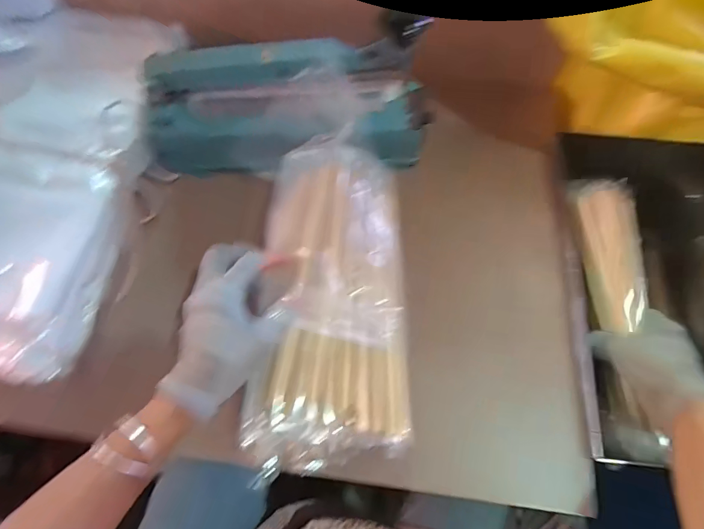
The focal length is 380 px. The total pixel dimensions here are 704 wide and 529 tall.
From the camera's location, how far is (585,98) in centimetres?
46.4

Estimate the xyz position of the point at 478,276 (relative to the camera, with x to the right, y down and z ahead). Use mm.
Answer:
(138, 13, 418)

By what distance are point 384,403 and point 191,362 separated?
0.162 meters

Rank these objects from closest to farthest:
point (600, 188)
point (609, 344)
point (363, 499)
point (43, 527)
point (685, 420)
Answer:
point (43, 527)
point (685, 420)
point (609, 344)
point (600, 188)
point (363, 499)

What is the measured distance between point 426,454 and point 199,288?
26.9 cm

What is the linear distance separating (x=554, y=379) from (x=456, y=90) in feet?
1.129

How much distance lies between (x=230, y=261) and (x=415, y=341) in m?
0.208

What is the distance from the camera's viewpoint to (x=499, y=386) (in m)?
0.392

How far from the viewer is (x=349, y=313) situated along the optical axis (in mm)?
343

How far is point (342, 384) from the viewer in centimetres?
32.6

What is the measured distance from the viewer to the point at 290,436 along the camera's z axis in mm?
317

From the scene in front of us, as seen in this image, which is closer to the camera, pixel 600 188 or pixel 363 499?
pixel 600 188

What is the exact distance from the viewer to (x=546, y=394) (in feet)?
1.229

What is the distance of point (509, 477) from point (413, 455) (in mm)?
90

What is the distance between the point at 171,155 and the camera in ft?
1.427

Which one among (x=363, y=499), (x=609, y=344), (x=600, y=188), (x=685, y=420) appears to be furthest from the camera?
(x=363, y=499)

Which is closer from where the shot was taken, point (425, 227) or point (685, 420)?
point (685, 420)

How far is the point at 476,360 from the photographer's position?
40.4 centimetres

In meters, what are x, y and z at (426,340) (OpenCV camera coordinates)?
(0.080, 0.081, 0.412)

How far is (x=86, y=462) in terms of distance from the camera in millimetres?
267

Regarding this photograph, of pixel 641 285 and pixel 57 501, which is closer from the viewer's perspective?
pixel 57 501

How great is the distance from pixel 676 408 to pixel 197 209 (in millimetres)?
507

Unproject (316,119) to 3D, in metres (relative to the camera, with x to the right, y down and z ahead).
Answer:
(-0.039, -0.162, 0.430)
